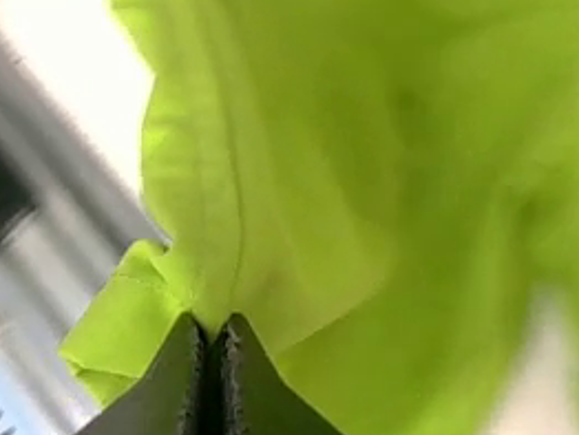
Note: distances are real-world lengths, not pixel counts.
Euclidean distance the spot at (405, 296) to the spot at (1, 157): 0.222 m
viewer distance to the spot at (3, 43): 0.454 m
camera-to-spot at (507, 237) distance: 0.368 m
